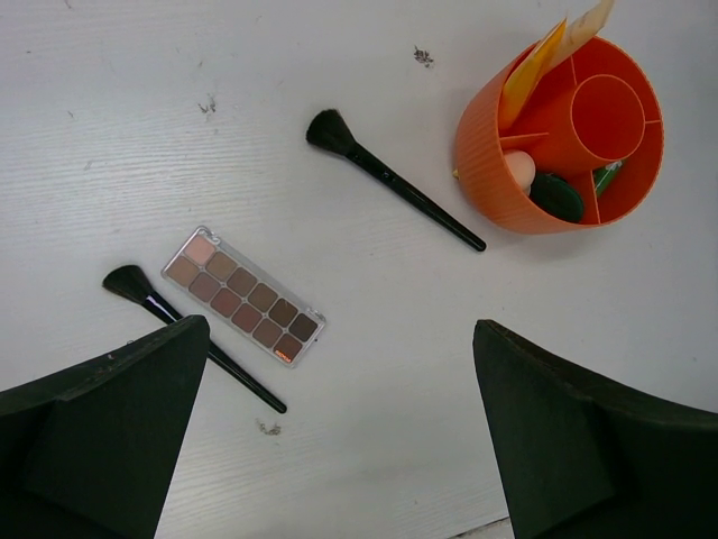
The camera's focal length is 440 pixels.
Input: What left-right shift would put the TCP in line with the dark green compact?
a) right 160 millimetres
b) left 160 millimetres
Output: a
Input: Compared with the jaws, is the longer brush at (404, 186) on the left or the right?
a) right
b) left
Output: a
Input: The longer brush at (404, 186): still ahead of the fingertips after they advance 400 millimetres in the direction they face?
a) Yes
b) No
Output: b
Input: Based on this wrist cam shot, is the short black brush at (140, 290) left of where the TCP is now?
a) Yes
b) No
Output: a
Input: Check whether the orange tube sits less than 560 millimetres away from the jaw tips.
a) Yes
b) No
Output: a
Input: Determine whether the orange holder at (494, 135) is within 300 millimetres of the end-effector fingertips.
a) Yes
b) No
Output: a
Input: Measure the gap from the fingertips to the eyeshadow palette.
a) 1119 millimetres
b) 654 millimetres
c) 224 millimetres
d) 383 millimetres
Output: c
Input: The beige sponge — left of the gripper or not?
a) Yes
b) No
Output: b
